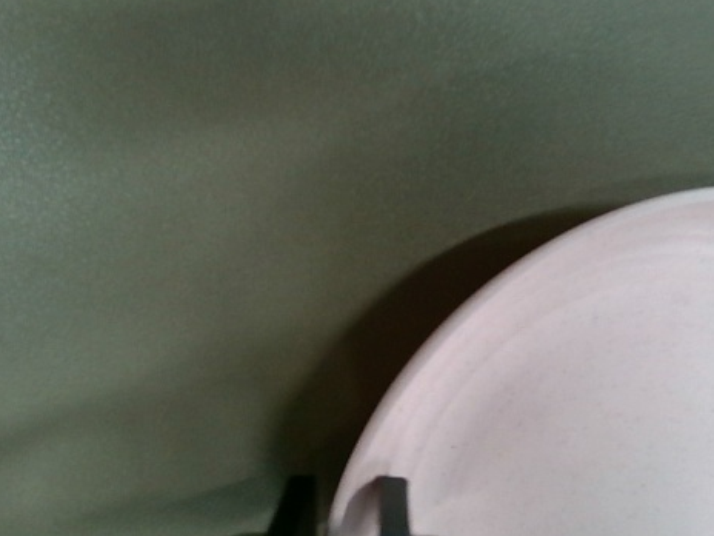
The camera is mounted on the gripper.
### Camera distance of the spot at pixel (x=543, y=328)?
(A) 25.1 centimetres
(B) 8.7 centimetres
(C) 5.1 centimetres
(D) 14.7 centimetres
(D)

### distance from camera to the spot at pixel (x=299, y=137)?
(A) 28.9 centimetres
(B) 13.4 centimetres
(B)

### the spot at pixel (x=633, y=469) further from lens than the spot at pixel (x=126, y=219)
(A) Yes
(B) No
(A)

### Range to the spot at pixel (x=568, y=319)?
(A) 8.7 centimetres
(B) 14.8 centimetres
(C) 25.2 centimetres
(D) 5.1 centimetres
(B)

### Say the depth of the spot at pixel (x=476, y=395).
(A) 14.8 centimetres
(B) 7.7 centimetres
(A)

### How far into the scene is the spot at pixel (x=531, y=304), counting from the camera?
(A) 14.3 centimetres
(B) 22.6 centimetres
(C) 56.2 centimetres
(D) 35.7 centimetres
(A)

